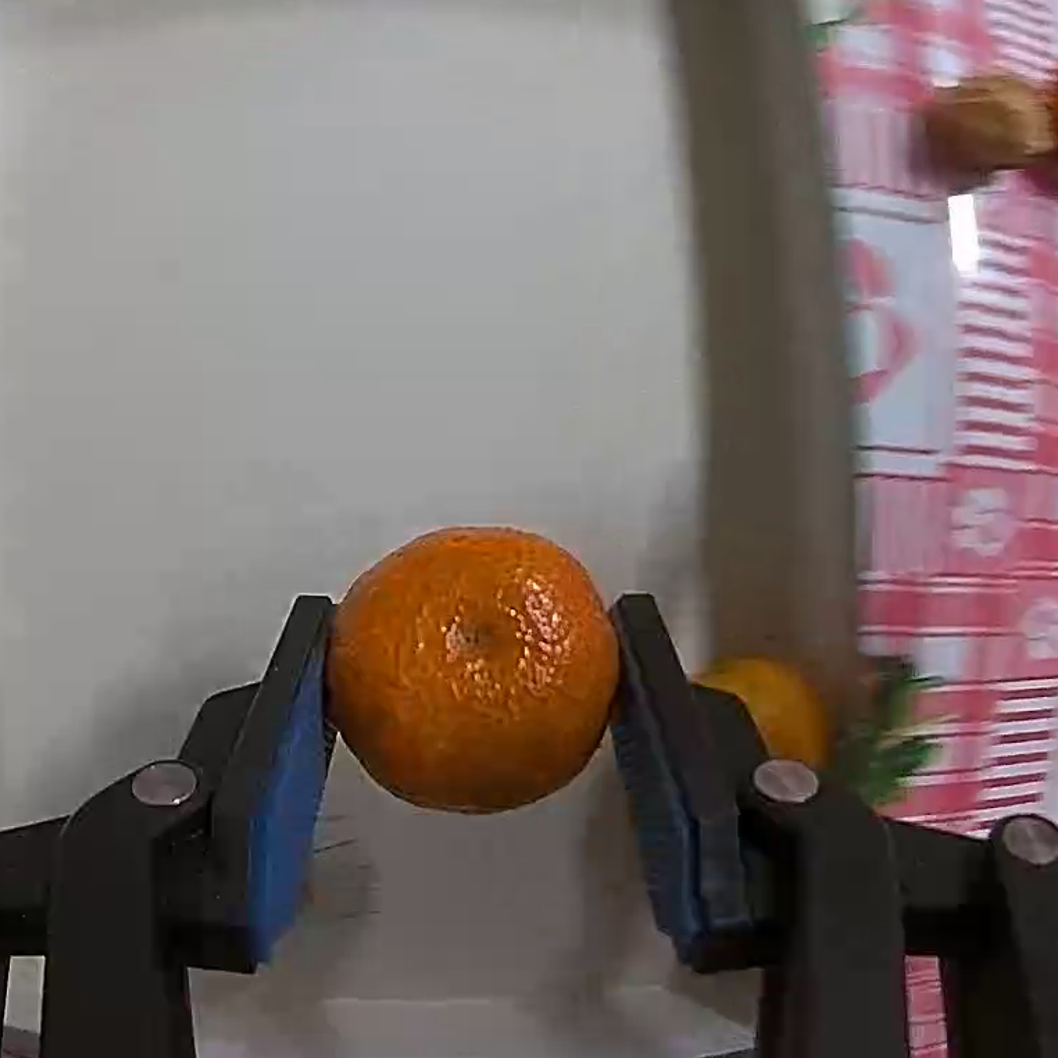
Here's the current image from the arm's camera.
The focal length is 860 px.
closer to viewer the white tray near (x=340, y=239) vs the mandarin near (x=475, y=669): mandarin
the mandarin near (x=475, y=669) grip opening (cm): 3.7
